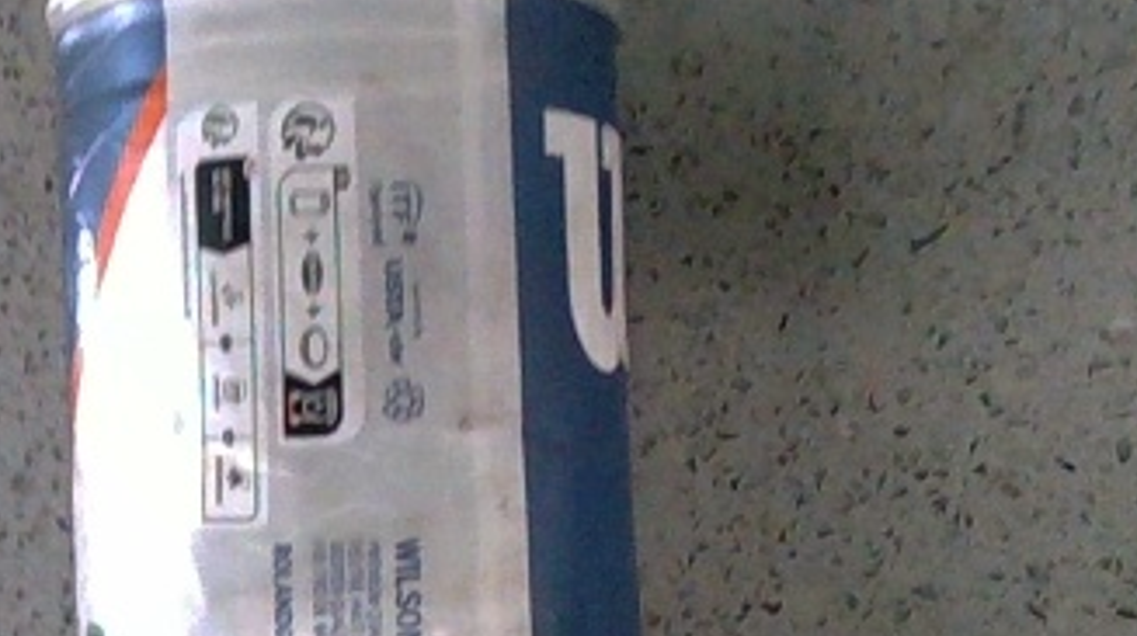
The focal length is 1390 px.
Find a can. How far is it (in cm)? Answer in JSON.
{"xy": [356, 582], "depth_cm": 14.8}
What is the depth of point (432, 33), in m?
0.15
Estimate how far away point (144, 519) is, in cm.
15.1
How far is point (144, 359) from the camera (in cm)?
15.2
